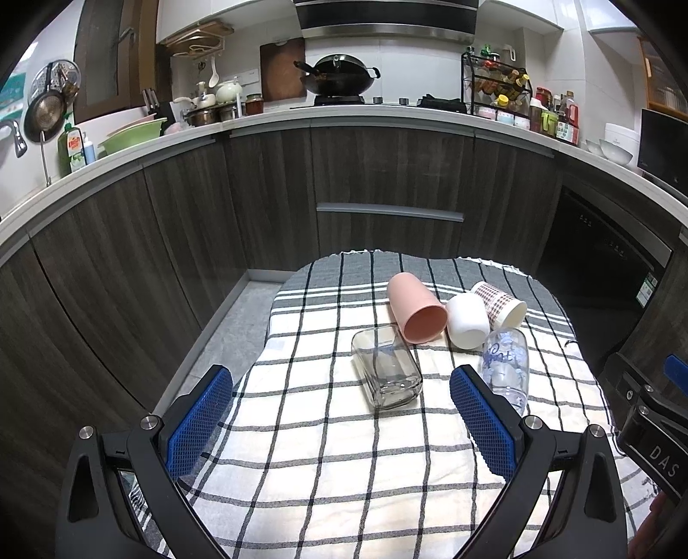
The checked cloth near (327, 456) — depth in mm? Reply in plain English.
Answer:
About 255 mm from the camera.
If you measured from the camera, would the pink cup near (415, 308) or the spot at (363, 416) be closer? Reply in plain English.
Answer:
Closer: the spot at (363, 416)
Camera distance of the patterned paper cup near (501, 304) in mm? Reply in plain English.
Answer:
360 mm, roughly.
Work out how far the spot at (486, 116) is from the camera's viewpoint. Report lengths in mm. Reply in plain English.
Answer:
I'd say 873 mm.
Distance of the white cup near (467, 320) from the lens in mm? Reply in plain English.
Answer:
The white cup near (467, 320) sits about 344 mm away.
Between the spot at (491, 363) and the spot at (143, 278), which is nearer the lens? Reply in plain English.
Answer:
The spot at (491, 363) is nearer the lens.
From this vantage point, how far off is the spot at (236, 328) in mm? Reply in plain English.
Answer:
Depth: 1096 mm.
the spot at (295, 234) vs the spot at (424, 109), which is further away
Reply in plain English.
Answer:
Looks like the spot at (295, 234).
